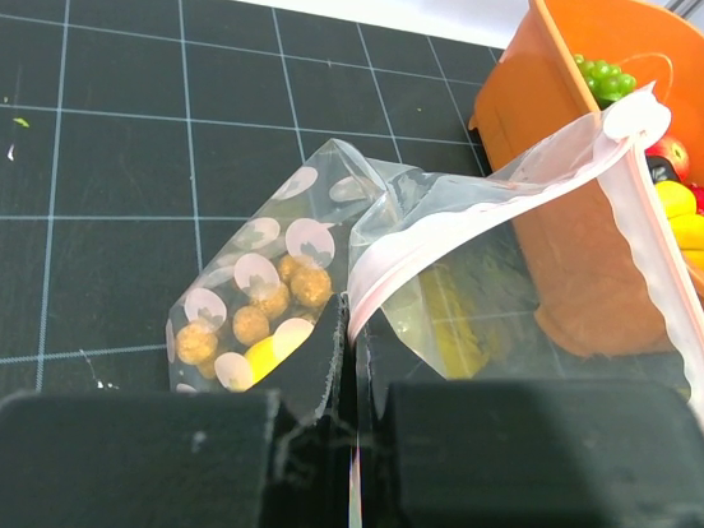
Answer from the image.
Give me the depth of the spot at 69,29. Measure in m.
I'd say 0.463 meters.
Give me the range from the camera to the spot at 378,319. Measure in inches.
5.2 inches or so.
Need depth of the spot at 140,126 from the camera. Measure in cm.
Maybe 43.8 centimeters.
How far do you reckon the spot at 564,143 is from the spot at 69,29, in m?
0.484 meters or so.
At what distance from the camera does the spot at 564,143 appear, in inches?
It's about 6.3 inches away.
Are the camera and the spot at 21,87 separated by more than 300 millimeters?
yes
